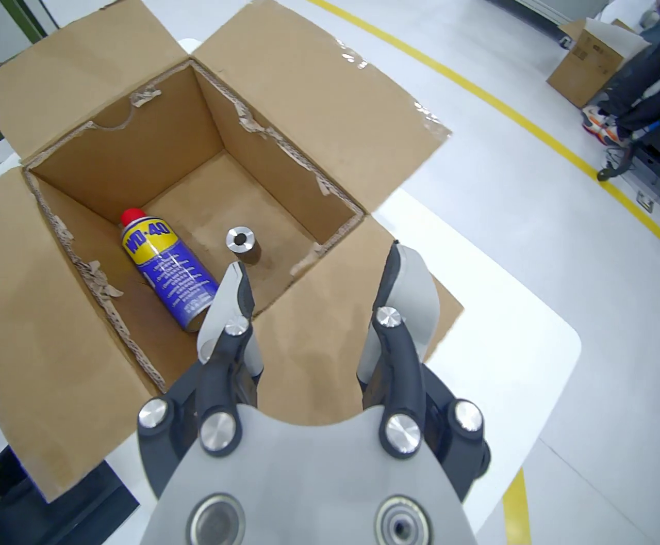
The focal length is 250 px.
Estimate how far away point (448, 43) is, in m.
1.618
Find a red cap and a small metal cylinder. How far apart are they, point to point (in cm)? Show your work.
Red cap: at (133, 217), depth ~ 33.6 cm
Small metal cylinder: at (242, 243), depth ~ 34.7 cm
Gap in the image plane ~ 15.5 cm
Depth gap = 34.7 - 33.6 = 1.1 cm
Total distance = sqrt(gap in the image plane**2 + depth gap**2) = sqrt(15.5**2 + 1.1**2) = 15.5 cm
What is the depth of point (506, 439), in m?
0.320
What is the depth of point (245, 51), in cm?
27.7
